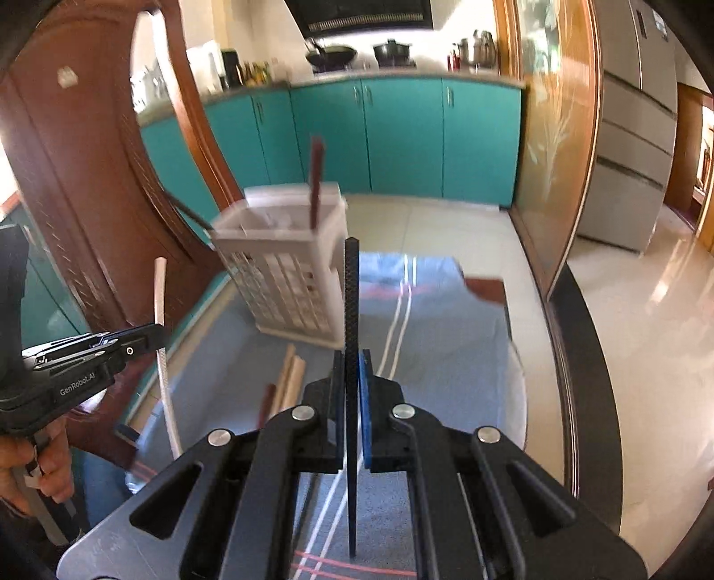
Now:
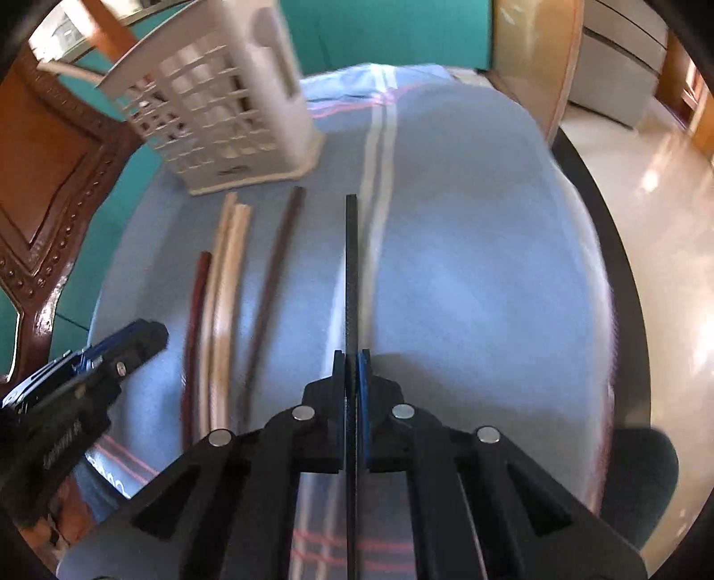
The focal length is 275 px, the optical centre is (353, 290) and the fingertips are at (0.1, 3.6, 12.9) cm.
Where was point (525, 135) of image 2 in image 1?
[492, 338]
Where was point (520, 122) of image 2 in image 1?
[490, 330]
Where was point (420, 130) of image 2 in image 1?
[423, 333]
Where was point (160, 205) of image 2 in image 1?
[234, 330]
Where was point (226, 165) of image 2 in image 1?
[292, 326]
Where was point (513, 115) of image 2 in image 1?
[487, 324]
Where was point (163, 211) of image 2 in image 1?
[236, 335]
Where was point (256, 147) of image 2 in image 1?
[316, 323]
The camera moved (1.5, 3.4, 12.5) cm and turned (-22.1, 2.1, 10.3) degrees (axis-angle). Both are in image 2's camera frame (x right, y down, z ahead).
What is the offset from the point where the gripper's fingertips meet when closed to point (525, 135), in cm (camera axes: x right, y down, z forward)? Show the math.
Match in image 1: (492, 338)
Lens distortion: too large to triangulate
Depth by eye ≈ 15.7 cm
Right of the camera ≈ 13.4 cm
Down from the camera ≈ -12.0 cm
From the fingertips = (right, down, depth) − fingertips = (13.4, -12.0, 15.7) − (0.1, 3.6, 12.9) = (13.3, -15.6, 2.8) cm
Between the fingers? no
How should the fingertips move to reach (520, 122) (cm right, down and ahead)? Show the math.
Match in image 1: (490, 330)
Lens distortion: too large to triangulate
Depth by eye ≈ 16.1 cm
Right of the camera ≈ 13.5 cm
Down from the camera ≈ -13.6 cm
From the fingertips = (right, down, depth) − fingertips = (13.5, -13.6, 16.1) − (0.1, 3.6, 12.9) = (13.4, -17.2, 3.2) cm
Between the fingers? no
